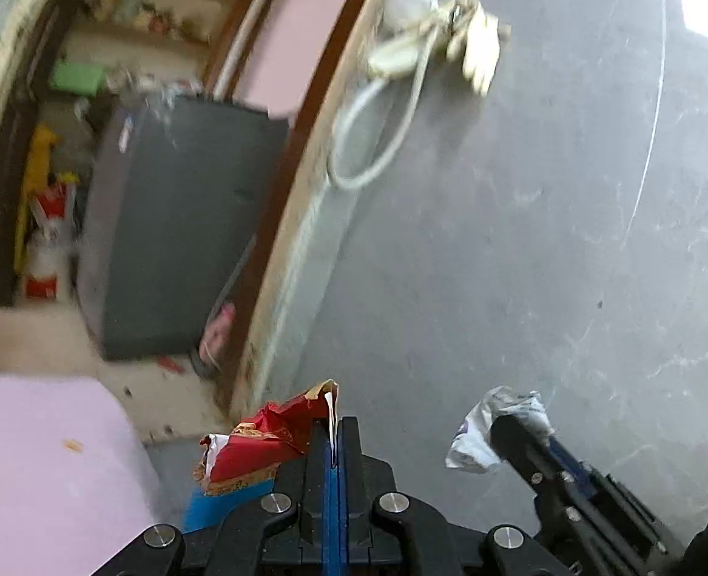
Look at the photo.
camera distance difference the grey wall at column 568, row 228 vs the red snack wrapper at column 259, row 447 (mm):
443
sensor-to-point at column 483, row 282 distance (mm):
666
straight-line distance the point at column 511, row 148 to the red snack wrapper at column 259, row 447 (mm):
701
